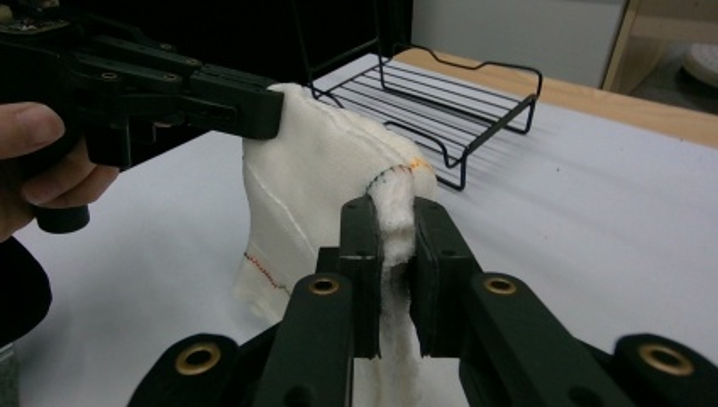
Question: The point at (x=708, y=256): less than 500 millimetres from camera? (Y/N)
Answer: Y

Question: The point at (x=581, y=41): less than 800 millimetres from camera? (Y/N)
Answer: N

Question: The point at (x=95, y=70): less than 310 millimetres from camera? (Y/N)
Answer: Y

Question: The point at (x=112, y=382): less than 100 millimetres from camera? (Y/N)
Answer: N

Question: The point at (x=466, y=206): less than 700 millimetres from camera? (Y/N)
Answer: Y

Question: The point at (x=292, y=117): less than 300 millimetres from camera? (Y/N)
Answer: Y

